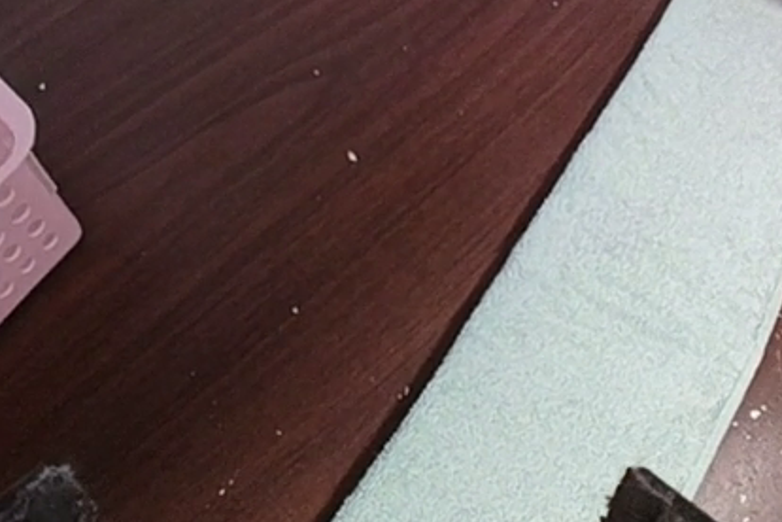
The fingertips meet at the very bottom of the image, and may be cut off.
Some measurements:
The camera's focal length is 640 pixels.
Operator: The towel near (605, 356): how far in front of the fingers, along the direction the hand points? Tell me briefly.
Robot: Still 14 centimeters.
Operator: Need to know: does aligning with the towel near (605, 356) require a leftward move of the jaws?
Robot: No
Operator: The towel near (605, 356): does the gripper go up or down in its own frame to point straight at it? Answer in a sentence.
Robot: Move down.
